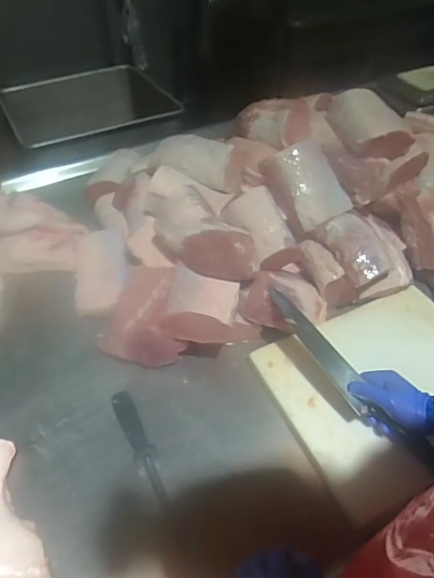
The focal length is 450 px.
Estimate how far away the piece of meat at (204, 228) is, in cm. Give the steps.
Endpoints: (160, 200), (252, 278)
True size ≈ 20.3 cm
Apparent size = √((252 − 160)² + (278 − 200)²) = 121 px
Distance from the camera = focal length × true size ÷ apparent size = 450 × 20.3 ÷ 121 = 75.5 cm
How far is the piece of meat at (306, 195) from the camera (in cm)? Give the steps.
Endpoints: (284, 149), (326, 222)
True size ≈ 15.4 cm
Apparent size = √((326 − 284)² + (222 − 149)²) = 84 px
Distance from the camera = focal length × true size ÷ apparent size = 450 × 15.4 ÷ 84 = 82.5 cm
